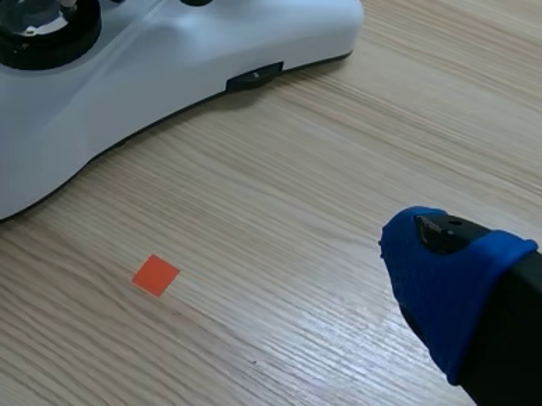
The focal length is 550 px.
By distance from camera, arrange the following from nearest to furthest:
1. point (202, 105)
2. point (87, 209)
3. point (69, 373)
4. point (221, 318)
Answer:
point (69, 373) → point (221, 318) → point (87, 209) → point (202, 105)

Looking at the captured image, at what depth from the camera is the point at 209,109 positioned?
0.360 meters

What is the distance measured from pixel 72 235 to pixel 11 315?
0.054 metres

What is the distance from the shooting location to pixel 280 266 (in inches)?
12.15

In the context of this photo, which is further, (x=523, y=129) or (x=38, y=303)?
(x=523, y=129)

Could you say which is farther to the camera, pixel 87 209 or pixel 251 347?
pixel 87 209

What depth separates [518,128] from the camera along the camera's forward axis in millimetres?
386

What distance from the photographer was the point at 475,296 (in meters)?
0.090

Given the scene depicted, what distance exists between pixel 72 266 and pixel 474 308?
24.6cm

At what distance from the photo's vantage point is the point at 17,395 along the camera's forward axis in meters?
0.253

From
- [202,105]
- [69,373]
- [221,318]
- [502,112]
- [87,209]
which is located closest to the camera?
[69,373]

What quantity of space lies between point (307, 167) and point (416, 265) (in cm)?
24.6

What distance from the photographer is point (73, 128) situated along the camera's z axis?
11.06 inches

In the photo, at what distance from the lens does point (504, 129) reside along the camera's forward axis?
1.259 feet

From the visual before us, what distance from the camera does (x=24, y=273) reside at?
0.285 meters

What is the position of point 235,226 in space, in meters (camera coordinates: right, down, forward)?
(-0.021, 0.013, 0.318)

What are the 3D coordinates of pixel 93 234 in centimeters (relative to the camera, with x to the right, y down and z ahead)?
(-10.1, 1.8, 30.3)

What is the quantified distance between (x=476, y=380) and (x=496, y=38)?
1.294 ft

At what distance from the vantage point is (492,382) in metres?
0.090

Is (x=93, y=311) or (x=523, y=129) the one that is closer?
(x=93, y=311)

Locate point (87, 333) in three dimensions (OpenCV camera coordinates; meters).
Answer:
(-0.095, 0.068, 0.273)

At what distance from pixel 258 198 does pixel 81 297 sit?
0.117 meters

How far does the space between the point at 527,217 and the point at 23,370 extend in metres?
0.301
